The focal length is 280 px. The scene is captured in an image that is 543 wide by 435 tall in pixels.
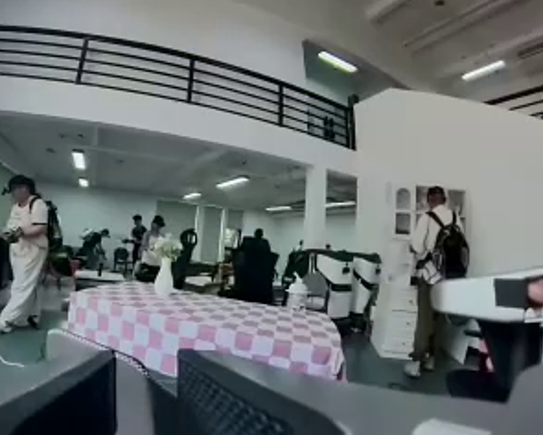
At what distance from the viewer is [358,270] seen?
4032 mm

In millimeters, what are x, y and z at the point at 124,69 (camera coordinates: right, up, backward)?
(-1789, 2045, -3072)

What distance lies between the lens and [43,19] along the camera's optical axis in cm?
243.0

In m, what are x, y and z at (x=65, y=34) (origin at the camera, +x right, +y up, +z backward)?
(-2.464, 2.567, -2.576)

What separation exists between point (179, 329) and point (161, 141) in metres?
3.701

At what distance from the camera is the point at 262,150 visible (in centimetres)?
397.7

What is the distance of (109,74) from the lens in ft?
9.679

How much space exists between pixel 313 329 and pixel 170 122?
2963mm

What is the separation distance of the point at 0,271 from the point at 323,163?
18.105 ft

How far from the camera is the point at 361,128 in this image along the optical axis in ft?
16.526

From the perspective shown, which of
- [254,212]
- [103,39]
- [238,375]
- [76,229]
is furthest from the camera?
[254,212]

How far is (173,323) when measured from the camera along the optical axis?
0.995 meters

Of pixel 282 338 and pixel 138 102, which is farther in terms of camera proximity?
pixel 138 102

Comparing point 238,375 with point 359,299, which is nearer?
point 238,375

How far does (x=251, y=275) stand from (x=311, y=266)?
108.5cm

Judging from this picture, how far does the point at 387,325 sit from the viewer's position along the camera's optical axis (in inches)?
123.48

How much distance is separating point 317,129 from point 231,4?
2579 millimetres

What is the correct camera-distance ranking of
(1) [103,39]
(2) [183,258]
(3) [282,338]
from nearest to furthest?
(3) [282,338]
(2) [183,258]
(1) [103,39]

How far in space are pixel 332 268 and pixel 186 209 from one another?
450.9 centimetres

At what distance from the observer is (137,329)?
1.002 meters

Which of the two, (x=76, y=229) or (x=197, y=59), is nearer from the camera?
(x=197, y=59)

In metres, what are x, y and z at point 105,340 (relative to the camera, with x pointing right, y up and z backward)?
(-0.685, -0.562, -1.004)

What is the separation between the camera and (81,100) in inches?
101.32
